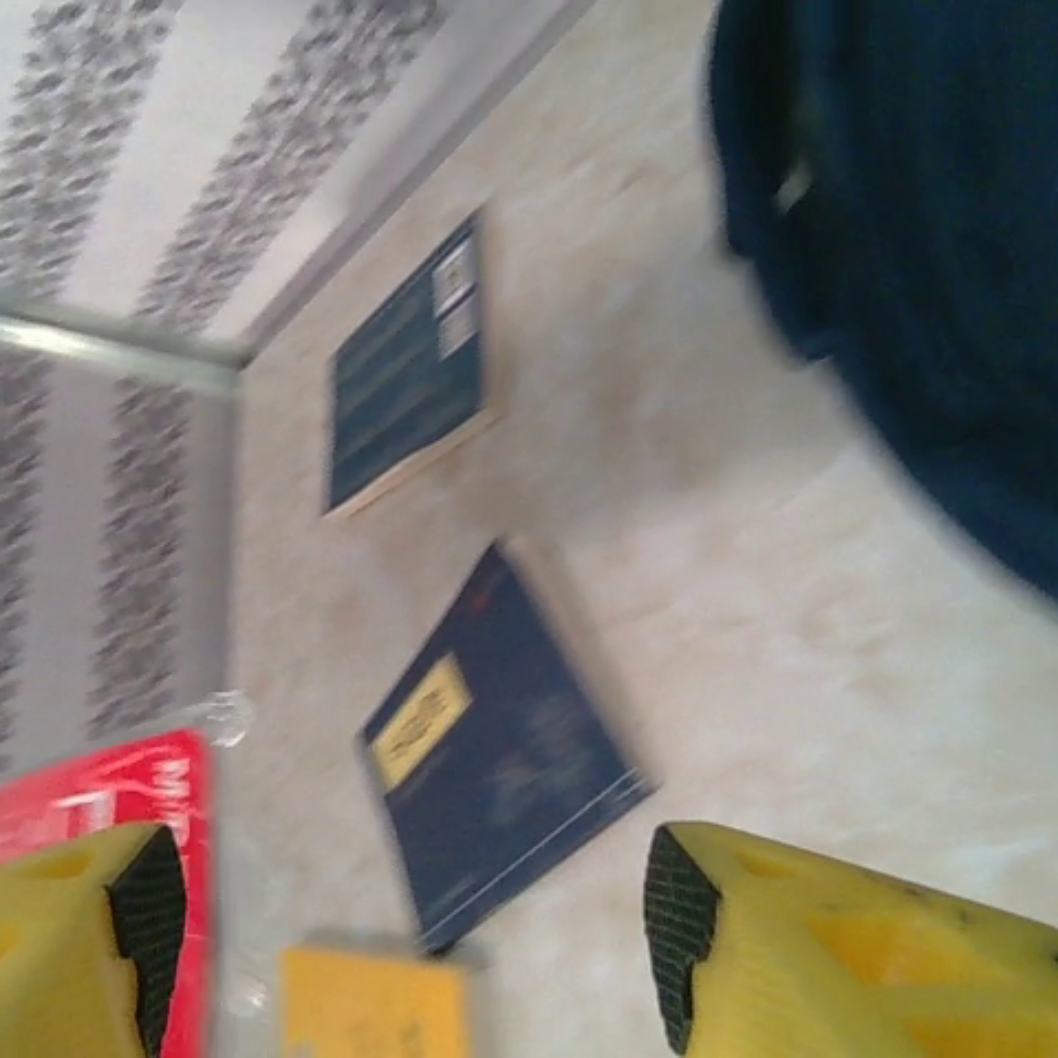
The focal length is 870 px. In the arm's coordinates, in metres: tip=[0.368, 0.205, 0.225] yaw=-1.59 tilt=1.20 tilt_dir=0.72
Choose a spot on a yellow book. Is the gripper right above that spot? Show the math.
Yellow book: pixel (353, 1003)
Going straight down, the gripper lands: right of the picture
Gap right in the picture ≈ -0.392 m
Gap up in the picture ≈ -0.094 m
Picture right, in the arm's axes = (cos(yaw), sin(yaw)) = (cos(-1.59), sin(-1.59)) = (-0.019, -1.000)
Picture up, in the arm's axes = (-sin(yaw), cos(yaw)) = (1.000, -0.019)
Move = gap right × picture right + gap up × picture up = -0.392 × (-0.019, -1.000) + (-0.094) × (1.000, -0.019) = (-0.087, 0.394) m
Goal = tip + move = (0.368, 0.205) + (-0.087, 0.394) = (0.281, 0.599) m
Distance to move = √((-0.087)² + 0.394²) = 0.403 m
Lined up (within 0.02 m)? 0.403 ≥ 0.02, so no
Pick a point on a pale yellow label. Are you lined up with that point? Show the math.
Pale yellow label: pixel (437, 704)
Going straight down, the gripper lands: right of the picture
Gap right in the picture ≈ -0.298 m
Gap up in the picture ≈ 0.061 m
Picture right, in the arm's axes = (cos(yaw), sin(yaw)) = (cos(-1.59), sin(-1.59)) = (-0.019, -1.000)
Picture up, in the arm's axes = (-sin(yaw), cos(yaw)) = (1.000, -0.019)
Move = gap right × picture right + gap up × picture up = -0.298 × (-0.019, -1.000) + 0.061 × (1.000, -0.019) = (0.067, 0.297) m
Goal = tip + move = (0.368, 0.205) + (0.067, 0.297) = (0.435, 0.502) m
Distance to move = √(0.067² + 0.297²) = 0.304 m
Lined up (within 0.02 m)? 0.304 ≥ 0.02, so no
